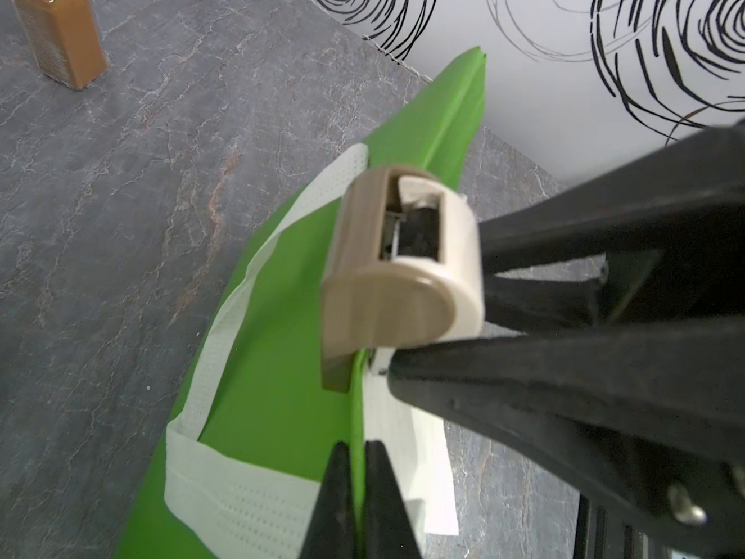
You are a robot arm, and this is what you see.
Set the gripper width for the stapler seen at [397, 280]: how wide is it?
3.1 cm
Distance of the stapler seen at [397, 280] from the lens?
6.7 cm
